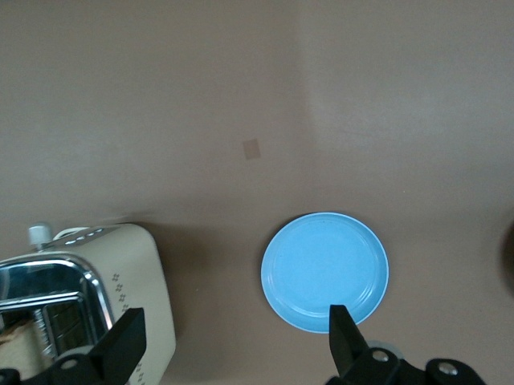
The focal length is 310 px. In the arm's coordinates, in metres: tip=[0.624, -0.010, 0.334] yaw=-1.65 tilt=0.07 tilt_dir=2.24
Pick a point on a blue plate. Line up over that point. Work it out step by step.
Blue plate: pixel (325, 260)
Spot straight below the gripper: (264, 206)
Offset right in the image ≈ 0.097 m
Offset up in the image ≈ -0.088 m
Image right, in the arm's axes = (cos(yaw), sin(yaw)) = (cos(-1.65), sin(-1.65)) = (-0.079, -0.997)
Image up, in the arm's axes = (-sin(yaw), cos(yaw)) = (0.997, -0.079)
Move = offset right * image right + offset up * image up = 0.097 * (-0.079, -0.997) + (-0.088) * (0.997, -0.079) = (-0.095, -0.090) m
Goal = tip + move = (0.624, -0.010) + (-0.095, -0.090) = (0.529, -0.100) m
Length of the move = sqrt((-0.095)^2 + (-0.090)^2) = 0.131 m
Lined up already (within 0.02 m)? 0.131 >= 0.02, so no
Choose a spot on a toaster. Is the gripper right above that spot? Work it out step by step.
Toaster: pixel (65, 293)
Spot straight below the gripper: (264, 206)
Offset right in the image ≈ -0.209 m
Offset up in the image ≈ -0.063 m
Image right, in the arm's axes = (cos(yaw), sin(yaw)) = (cos(-1.65), sin(-1.65)) = (-0.079, -0.997)
Image up, in the arm's axes = (-sin(yaw), cos(yaw)) = (0.997, -0.079)
Move = offset right * image right + offset up * image up = -0.209 * (-0.079, -0.997) + (-0.063) * (0.997, -0.079) = (-0.046, 0.213) m
Goal = tip + move = (0.624, -0.010) + (-0.046, 0.213) = (0.578, 0.203) m
Length of the move = sqrt((-0.046)^2 + 0.213^2) = 0.218 m
Lined up (within 0.02 m)? 0.218 >= 0.02, so no
